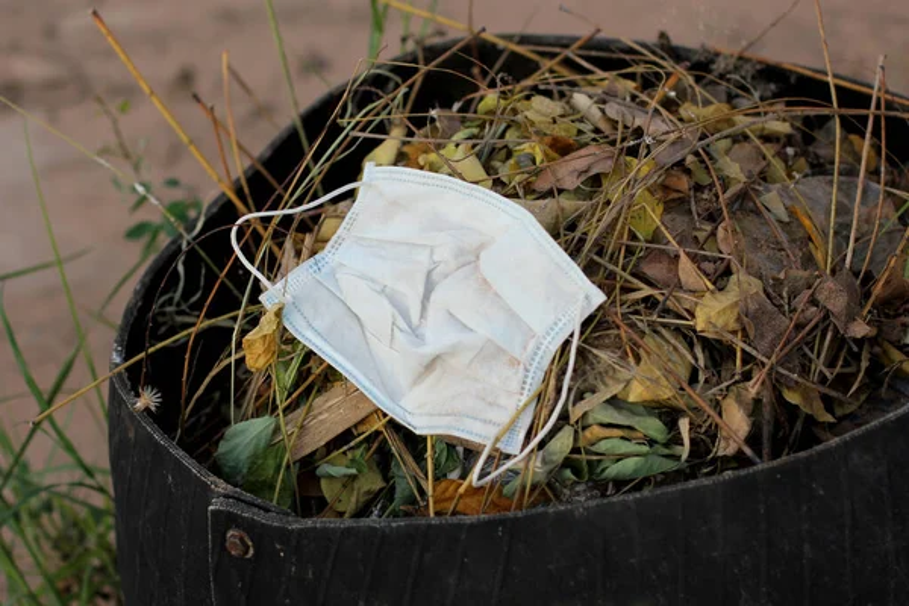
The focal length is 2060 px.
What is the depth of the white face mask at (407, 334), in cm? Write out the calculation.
Endpoints: (240, 217), (524, 458)
Real span ≈ 19.1 cm
Span in pixels = √((524 - 240)² + (458 - 217)²) = 372 px
Distance from the camera = focal length × real span / span in pixels = 2060 × 19.1 / 372 = 105.8 cm
